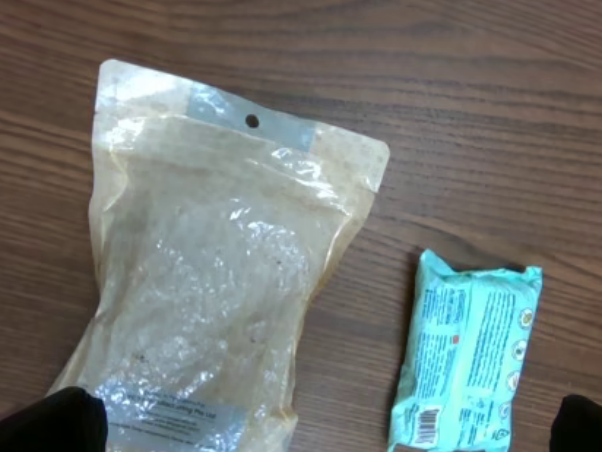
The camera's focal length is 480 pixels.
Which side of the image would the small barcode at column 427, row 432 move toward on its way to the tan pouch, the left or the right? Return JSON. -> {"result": "left"}
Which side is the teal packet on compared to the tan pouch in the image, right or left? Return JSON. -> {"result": "right"}
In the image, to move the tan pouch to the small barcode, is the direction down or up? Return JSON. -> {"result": "down"}
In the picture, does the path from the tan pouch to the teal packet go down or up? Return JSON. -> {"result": "down"}
